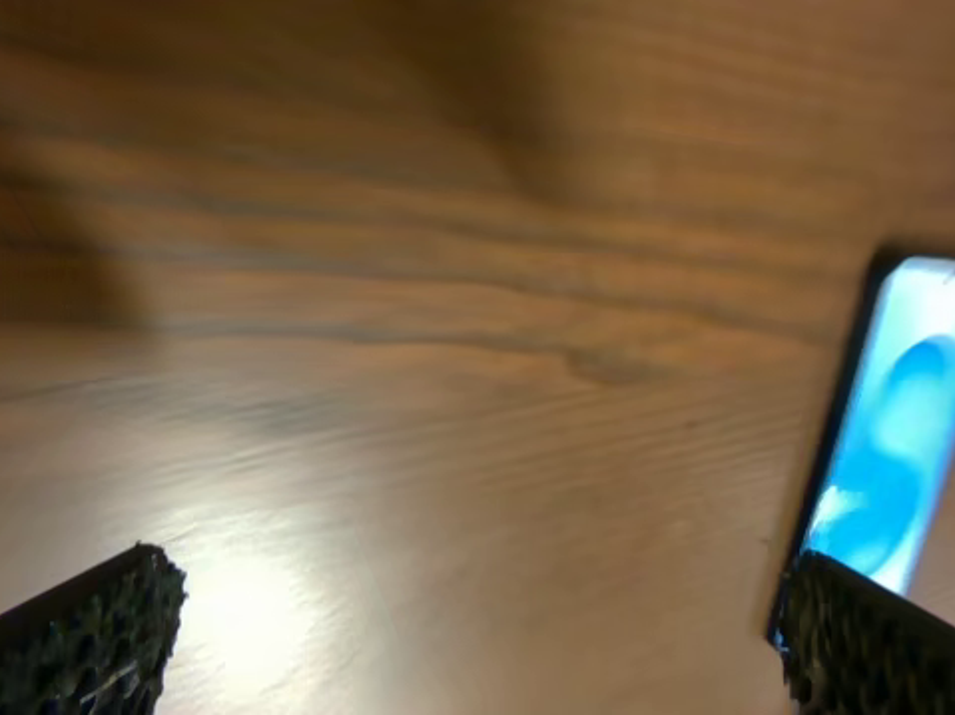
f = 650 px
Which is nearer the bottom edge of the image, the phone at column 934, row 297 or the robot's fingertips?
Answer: The robot's fingertips.
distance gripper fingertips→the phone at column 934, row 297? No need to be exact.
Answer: About 23 cm.
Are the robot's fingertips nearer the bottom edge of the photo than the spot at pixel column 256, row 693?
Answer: No.
